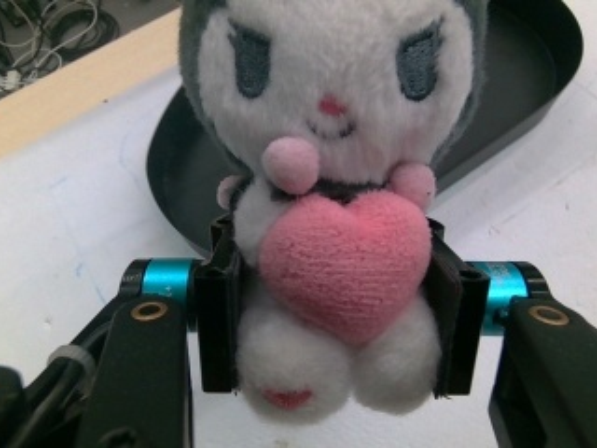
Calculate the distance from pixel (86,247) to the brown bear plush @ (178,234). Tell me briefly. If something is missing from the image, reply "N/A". N/A
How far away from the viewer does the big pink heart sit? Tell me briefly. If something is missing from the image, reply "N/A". Close to 5.4 centimetres.
